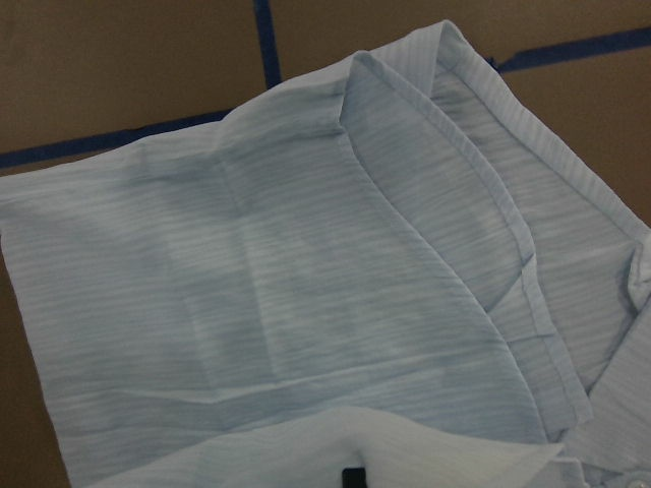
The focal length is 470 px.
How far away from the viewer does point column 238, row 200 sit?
283 mm

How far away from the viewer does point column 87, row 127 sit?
296 mm

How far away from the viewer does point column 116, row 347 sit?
303 mm

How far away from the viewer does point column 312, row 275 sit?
277 mm

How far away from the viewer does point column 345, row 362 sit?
277 mm

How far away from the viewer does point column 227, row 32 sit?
278 mm

